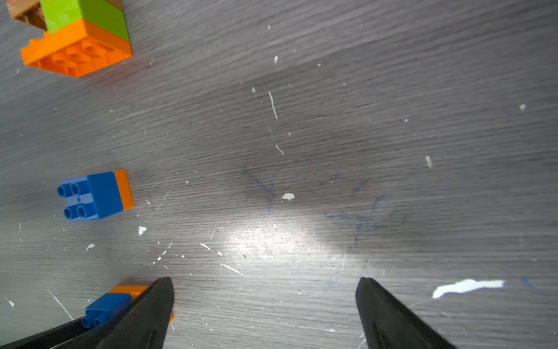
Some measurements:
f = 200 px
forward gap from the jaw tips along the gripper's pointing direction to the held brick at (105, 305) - 3.9 centimeters
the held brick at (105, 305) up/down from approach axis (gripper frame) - Down: 8.0 centimeters
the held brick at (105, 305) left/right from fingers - Left: 14.2 centimeters
